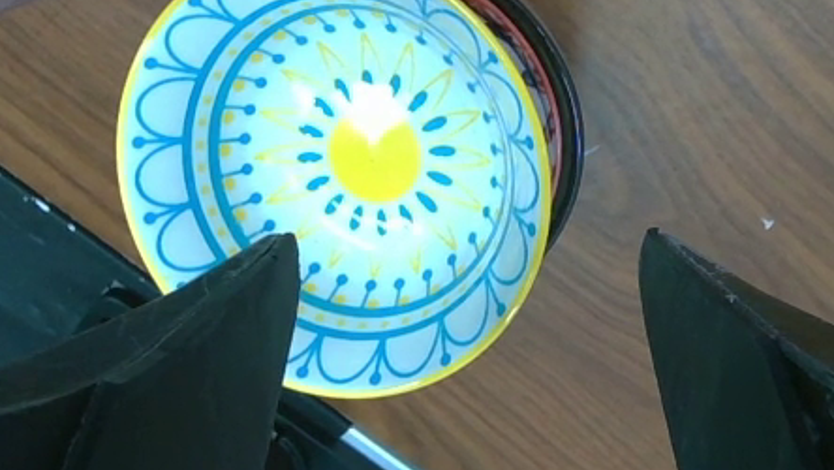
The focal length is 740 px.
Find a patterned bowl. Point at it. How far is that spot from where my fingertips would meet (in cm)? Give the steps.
Where the fingertips would meet: at (466, 245), depth ≈ 14.9 cm
Patterned bowl: at (318, 96), depth ≈ 23.6 cm
Ahead = object depth − fingertip depth = 23.6 − 14.9 = 8.7 cm
Right of the fingertips ≈ -4.8 cm
Down from the fingertips ≈ -3.7 cm
Straight-line distance = √(ahead² + right² + down²) = √(8.7² + (-4.8)² + (-3.7)²) = 10.6 cm
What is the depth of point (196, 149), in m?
0.223
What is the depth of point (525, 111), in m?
0.179
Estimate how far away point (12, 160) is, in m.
0.321
